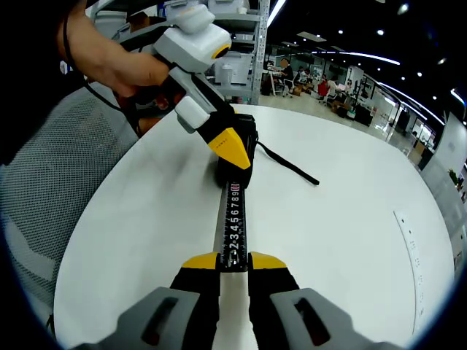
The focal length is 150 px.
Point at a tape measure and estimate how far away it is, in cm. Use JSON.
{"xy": [234, 254], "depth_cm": 11.5}
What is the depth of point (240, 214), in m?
0.149
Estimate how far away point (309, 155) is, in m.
0.295
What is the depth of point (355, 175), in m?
0.263
